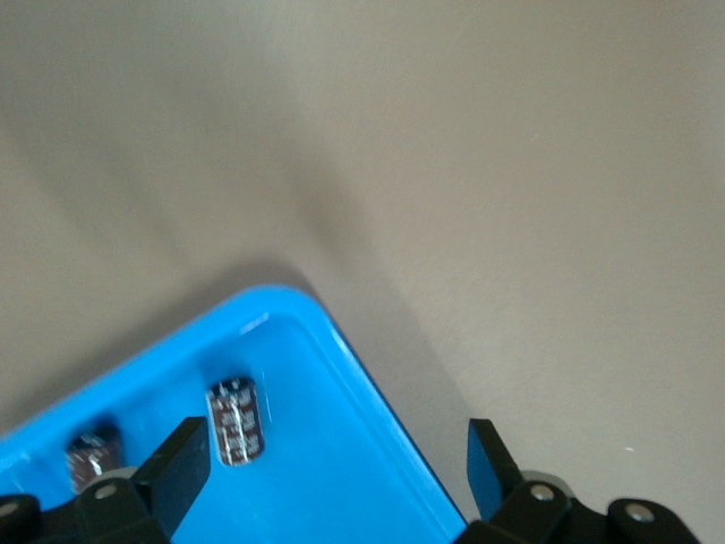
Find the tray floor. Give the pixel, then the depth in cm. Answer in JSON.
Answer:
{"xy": [312, 442], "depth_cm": 29.2}

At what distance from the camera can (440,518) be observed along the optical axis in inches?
11.55

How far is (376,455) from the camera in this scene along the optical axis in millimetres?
298

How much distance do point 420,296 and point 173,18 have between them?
0.212 meters

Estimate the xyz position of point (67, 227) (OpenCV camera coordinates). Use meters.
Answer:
(-0.176, -0.029, 0.256)

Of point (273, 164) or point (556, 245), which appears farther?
point (556, 245)

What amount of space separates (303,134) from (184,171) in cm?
7.3

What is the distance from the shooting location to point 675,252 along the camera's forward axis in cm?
28.6

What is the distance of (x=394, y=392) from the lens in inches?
11.53

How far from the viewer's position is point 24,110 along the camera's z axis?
24.2cm

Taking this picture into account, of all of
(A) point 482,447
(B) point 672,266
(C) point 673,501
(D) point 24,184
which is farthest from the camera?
(C) point 673,501

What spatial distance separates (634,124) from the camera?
0.877ft

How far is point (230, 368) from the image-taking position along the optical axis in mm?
277

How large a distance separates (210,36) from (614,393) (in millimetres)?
344

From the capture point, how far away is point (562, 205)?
10.81 inches

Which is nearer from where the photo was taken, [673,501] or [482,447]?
[482,447]

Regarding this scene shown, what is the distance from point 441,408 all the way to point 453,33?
0.767 ft

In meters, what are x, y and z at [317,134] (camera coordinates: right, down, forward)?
(-0.028, -0.083, 0.256)
